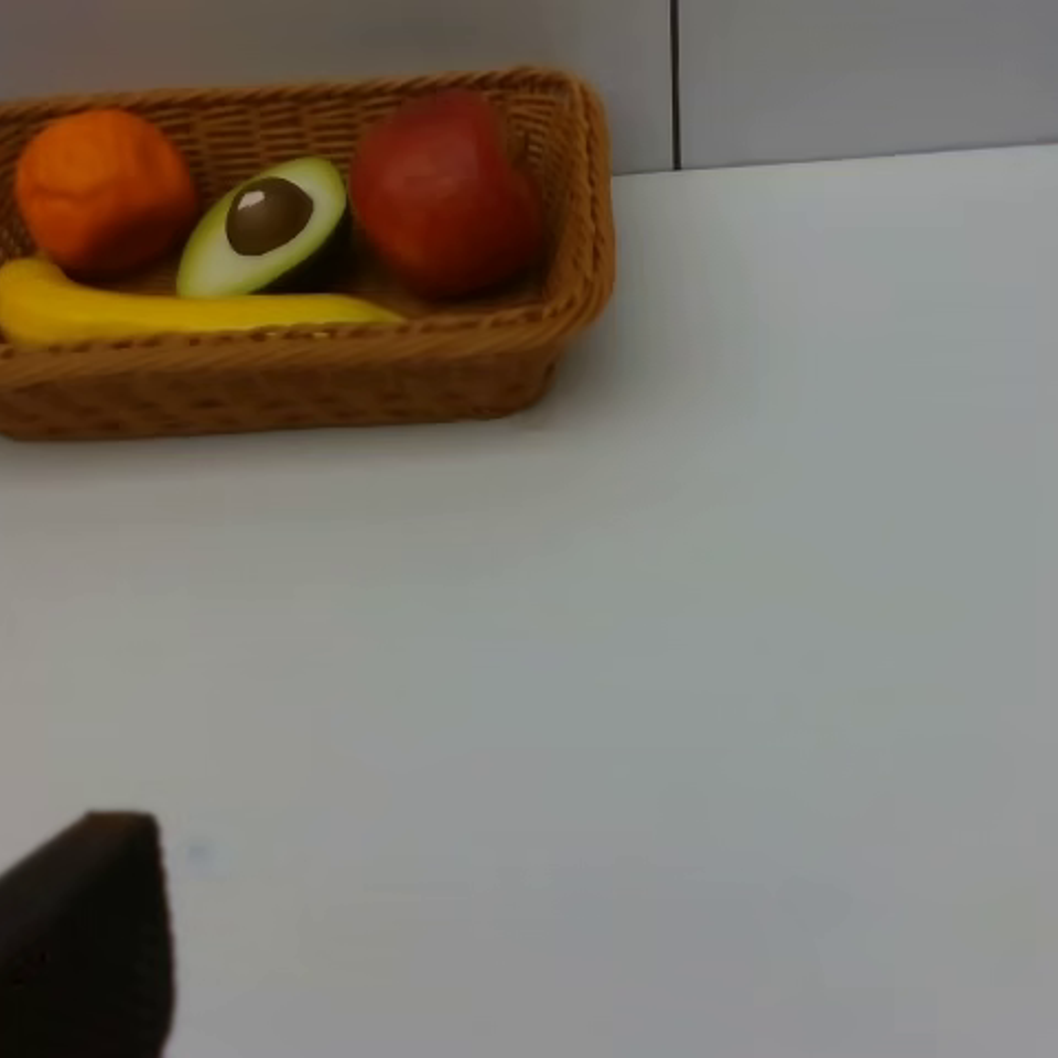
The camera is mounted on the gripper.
(1) Does the red apple measure less than 0.1 m from side to side?
Solution: yes
(2) Measure the straight-line distance from the banana at pixel 42,307 to the tan basket at pixel 463,362. Give it in m. Number only.
Solution: 0.18
(3) Along the viewing direction, how far away is the tan basket? Give it in m. Number only.
Solution: 0.49
